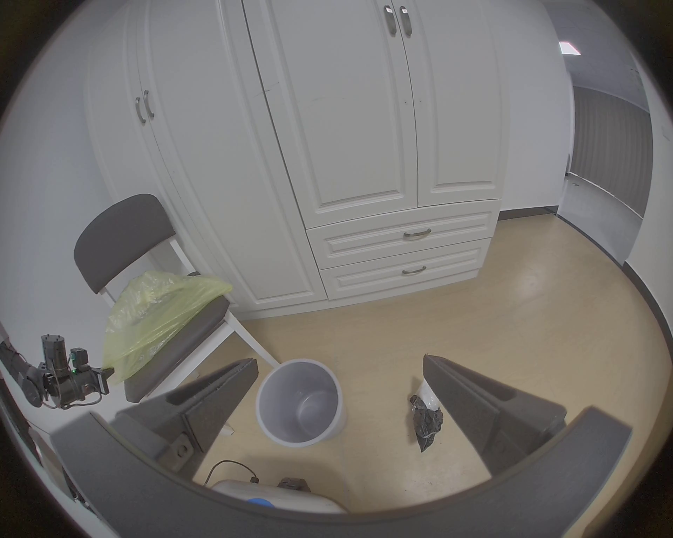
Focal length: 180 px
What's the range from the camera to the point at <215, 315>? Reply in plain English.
About 0.385 m from the camera.
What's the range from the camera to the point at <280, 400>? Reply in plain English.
About 0.467 m from the camera.
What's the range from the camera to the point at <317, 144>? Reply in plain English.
About 0.447 m from the camera.
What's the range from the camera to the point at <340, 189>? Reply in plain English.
About 0.536 m from the camera.
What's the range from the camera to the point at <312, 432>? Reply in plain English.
About 0.480 m from the camera.
